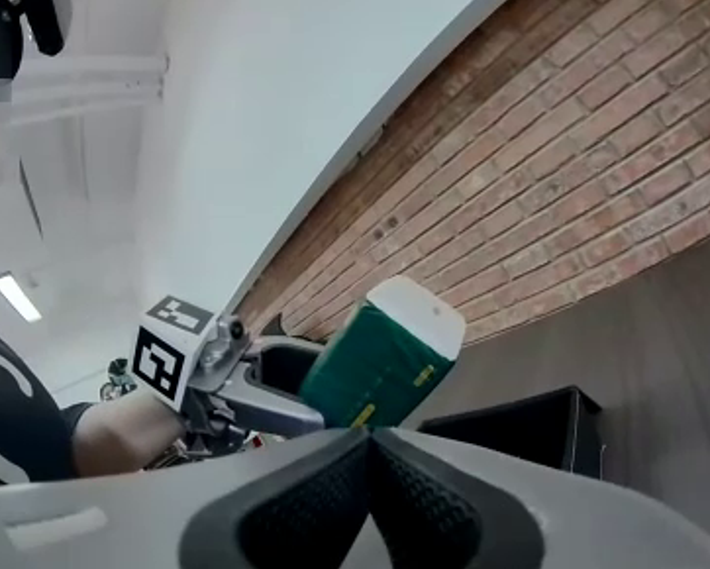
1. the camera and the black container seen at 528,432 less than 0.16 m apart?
No.
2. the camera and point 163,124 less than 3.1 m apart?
Yes.
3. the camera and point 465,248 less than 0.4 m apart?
No.
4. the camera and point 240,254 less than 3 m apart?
Yes.
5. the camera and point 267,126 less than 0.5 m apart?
No.
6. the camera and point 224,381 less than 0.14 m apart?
No.
